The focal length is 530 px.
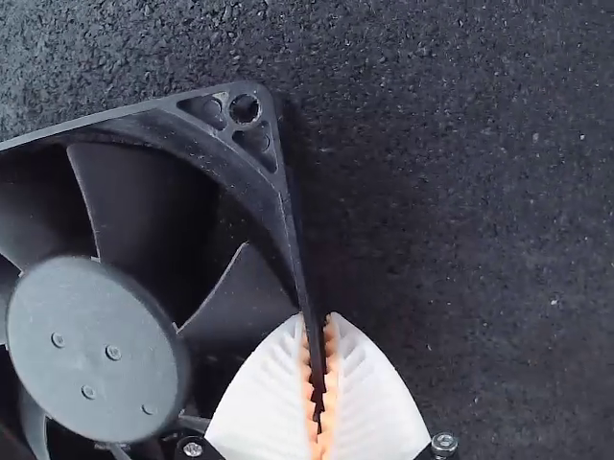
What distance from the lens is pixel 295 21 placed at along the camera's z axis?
0.347ft

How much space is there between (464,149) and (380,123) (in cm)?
2.0

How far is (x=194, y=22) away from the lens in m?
0.106

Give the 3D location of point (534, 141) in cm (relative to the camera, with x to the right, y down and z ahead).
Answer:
(5.1, -2.3, 11.2)

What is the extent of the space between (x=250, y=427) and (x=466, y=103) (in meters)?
0.085

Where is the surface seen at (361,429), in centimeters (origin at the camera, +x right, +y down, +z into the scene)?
(1.0, 3.9, 10.4)

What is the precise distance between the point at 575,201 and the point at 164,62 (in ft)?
0.336

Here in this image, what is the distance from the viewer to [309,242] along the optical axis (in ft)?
0.389

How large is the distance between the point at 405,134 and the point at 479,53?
0.026 m

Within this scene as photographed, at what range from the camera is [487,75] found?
10.8 centimetres

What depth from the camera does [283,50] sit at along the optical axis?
0.108 metres

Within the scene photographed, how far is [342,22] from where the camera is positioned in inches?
4.17

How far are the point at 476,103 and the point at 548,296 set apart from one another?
5.2cm

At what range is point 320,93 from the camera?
0.361 feet

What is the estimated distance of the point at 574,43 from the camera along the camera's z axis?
0.346ft

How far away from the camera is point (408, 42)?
0.350 ft

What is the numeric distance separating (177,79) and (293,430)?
0.263ft

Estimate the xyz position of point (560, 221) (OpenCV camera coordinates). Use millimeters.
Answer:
(60, -5, 116)
